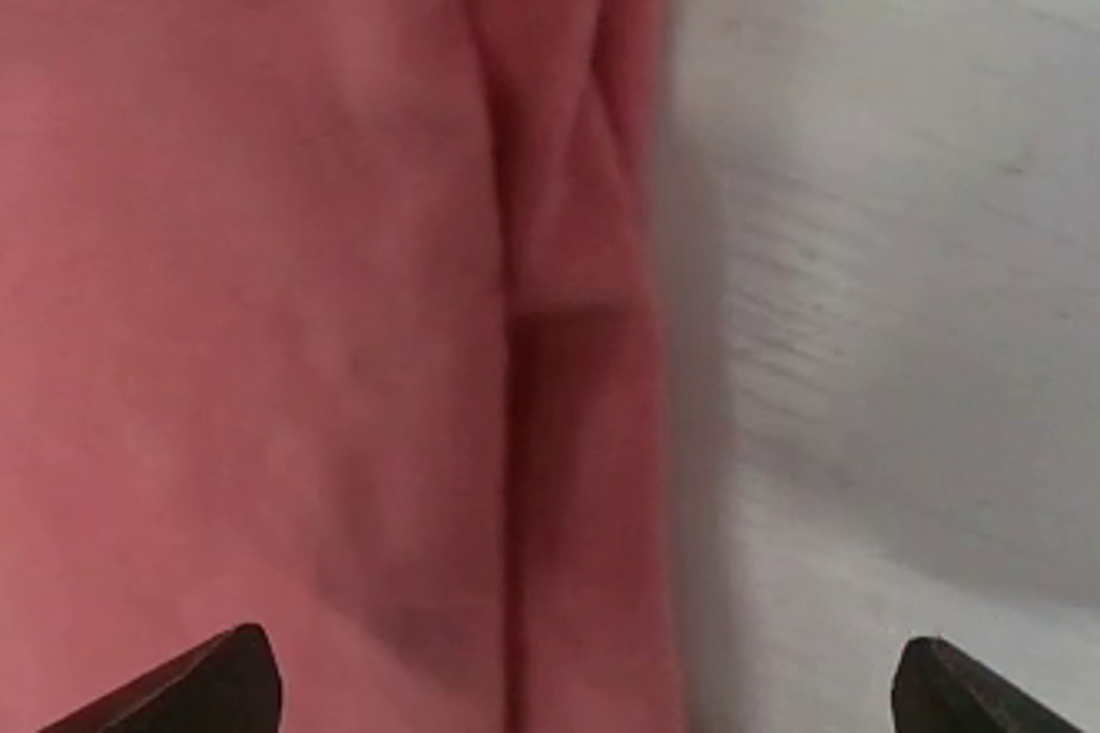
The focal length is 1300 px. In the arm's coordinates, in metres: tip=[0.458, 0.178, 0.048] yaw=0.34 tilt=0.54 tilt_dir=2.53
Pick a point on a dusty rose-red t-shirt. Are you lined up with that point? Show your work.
Dusty rose-red t-shirt: at (110, 104)
Where the gripper would land: (623, 609)
Gap right in the image ≈ -0.060 m
Gap up in the image ≈ 0.058 m
Image right, in the arm's axes = (cos(yaw), sin(yaw)) = (cos(0.34), sin(0.34)) = (0.943, 0.333)
Image up, in the arm's axes = (-sin(yaw), cos(yaw)) = (-0.333, 0.943)
Move = gap right · image right + gap up · image up = -0.060 · (0.943, 0.333) + 0.058 · (-0.333, 0.943) = (-0.076, 0.035) m
New position = tip + move = (0.458, 0.178) + (-0.076, 0.035) = (0.382, 0.213) m
Distance to move = √((-0.076)² + 0.035²) = 0.084 m
Lined up (within 0.02 m)? 0.084 ≥ 0.02, so no
